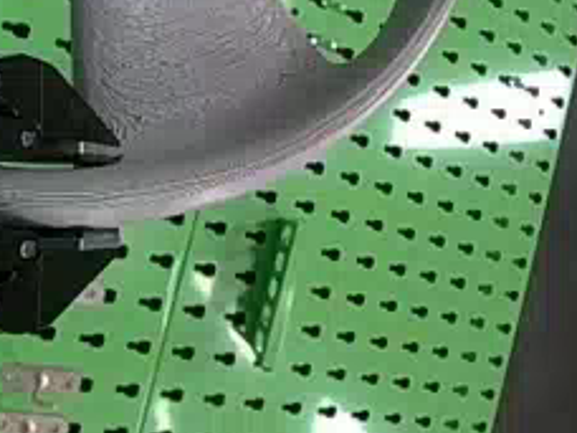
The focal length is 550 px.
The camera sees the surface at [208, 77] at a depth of 16 cm.
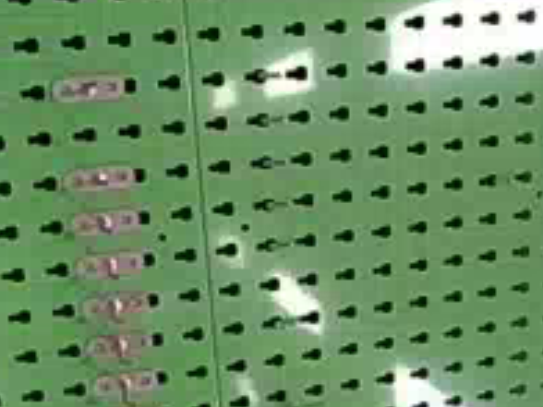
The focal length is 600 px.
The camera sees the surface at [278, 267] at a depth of 73 cm.
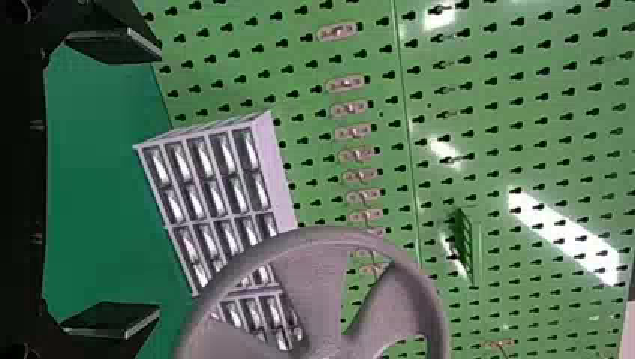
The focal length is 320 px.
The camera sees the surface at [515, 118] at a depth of 66 cm.
